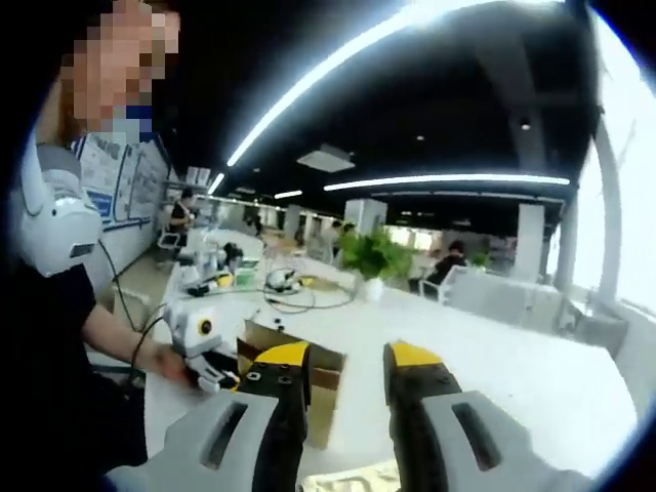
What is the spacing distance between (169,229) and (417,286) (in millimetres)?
4056

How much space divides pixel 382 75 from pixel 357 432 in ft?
8.924

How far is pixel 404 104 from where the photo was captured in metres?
2.267

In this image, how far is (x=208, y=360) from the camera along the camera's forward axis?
237 millimetres

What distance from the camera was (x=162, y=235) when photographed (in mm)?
2669

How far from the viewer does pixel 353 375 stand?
0.397 meters

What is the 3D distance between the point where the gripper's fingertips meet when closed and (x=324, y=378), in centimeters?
10.0

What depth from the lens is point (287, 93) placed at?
74.62 inches

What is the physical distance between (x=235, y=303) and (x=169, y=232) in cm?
334.9

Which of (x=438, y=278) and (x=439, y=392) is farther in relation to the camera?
(x=438, y=278)

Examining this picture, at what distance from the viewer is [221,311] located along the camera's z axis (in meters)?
0.566

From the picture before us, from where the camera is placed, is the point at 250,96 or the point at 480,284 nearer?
the point at 480,284

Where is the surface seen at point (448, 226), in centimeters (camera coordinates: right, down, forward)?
(248.2, -49.4, 481.8)

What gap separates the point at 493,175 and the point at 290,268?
3868 mm

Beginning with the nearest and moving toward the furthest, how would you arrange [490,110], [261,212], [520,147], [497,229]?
[490,110] → [520,147] → [497,229] → [261,212]

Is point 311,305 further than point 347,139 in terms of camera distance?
No

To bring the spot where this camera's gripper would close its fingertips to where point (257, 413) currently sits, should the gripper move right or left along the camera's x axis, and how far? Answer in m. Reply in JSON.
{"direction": "left", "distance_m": 0.040}

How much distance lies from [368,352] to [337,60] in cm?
203.5

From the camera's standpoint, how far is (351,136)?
3.297 meters

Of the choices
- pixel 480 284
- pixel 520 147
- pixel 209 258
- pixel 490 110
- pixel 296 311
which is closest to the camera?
pixel 296 311

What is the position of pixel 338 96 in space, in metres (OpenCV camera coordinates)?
(-0.085, -1.941, 2.338)

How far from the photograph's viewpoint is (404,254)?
969 mm

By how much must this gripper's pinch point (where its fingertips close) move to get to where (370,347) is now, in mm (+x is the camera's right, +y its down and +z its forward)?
(56, 214, 403)

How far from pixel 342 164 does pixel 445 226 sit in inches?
111.25

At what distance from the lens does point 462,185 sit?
4.224m

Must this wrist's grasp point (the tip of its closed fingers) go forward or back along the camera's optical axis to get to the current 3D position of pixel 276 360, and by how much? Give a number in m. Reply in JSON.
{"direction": "back", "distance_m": 0.039}

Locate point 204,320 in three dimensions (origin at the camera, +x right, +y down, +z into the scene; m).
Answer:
(-0.199, 0.104, 0.247)
